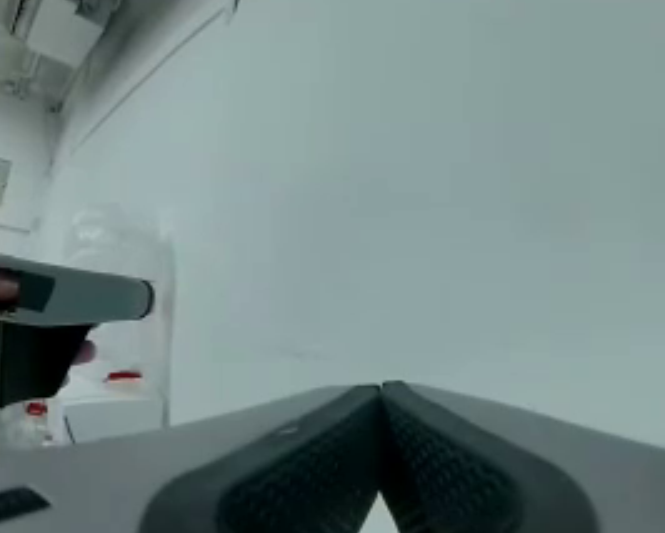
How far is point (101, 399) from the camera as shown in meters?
0.992

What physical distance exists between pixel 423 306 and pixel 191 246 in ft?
2.536

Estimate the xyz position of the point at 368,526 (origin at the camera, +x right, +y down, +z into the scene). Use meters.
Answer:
(0.047, 0.432, 0.583)

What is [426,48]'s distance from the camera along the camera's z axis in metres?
0.584

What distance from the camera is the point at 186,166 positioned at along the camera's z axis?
1.197 metres

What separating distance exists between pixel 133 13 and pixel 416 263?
10.991 ft

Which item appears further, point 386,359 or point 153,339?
point 153,339

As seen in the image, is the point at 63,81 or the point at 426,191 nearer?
the point at 426,191

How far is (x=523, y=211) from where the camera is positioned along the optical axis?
455 millimetres

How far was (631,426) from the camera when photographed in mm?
347

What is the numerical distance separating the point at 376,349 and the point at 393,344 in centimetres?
3.6

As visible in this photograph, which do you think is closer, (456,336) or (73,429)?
(456,336)

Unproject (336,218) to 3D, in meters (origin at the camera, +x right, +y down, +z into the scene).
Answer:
(0.006, -0.086, 0.691)

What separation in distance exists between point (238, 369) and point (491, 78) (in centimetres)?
77.5

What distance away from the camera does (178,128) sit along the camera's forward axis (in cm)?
130.8

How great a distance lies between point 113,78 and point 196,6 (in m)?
1.343

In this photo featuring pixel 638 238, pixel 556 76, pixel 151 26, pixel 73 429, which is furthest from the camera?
pixel 151 26

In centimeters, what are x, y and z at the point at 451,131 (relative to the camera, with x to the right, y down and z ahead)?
(18.3, -20.8, 54.0)

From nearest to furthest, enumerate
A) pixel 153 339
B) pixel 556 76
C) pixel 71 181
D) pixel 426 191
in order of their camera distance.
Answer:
pixel 556 76 < pixel 426 191 < pixel 153 339 < pixel 71 181

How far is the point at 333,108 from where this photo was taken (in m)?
0.732

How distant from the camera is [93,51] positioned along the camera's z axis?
3280 mm

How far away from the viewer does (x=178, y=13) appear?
1.710m

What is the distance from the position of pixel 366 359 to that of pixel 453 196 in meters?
0.294
